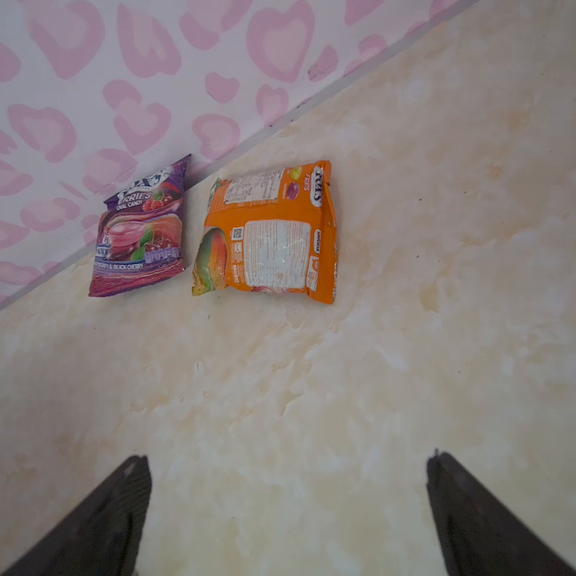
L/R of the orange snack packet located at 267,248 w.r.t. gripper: Left
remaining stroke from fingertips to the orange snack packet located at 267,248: 8.4 in
